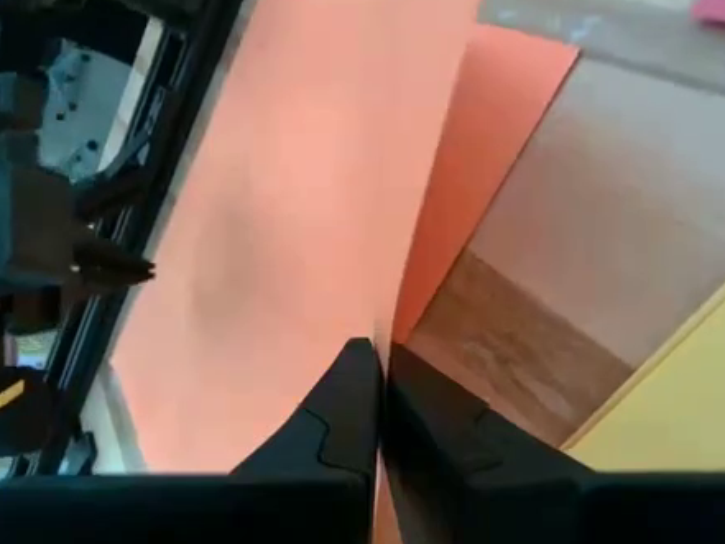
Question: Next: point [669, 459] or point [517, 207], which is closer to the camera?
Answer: Point [669, 459]

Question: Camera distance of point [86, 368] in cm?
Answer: 43.1 cm

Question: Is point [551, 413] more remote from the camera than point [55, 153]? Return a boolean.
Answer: False

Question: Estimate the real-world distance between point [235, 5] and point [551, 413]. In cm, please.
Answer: 32.6 cm

